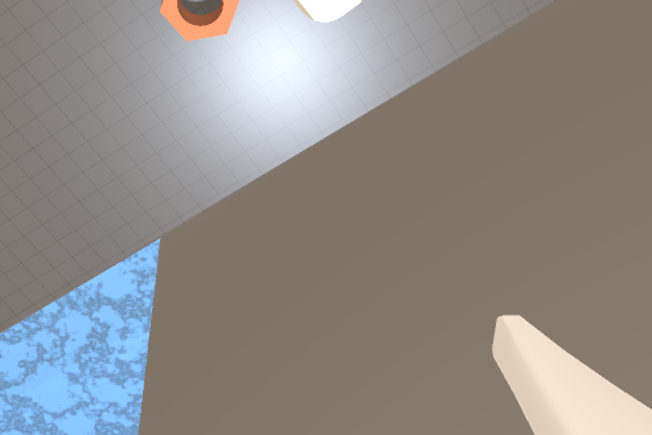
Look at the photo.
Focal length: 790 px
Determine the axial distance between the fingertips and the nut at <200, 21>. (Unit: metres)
0.188 m

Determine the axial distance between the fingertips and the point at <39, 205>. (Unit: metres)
0.200 m

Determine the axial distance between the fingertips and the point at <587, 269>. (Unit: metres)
0.319 m

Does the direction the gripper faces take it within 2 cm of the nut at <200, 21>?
Yes

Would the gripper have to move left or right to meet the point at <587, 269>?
Right

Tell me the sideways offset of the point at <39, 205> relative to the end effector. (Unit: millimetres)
Left by 73 mm

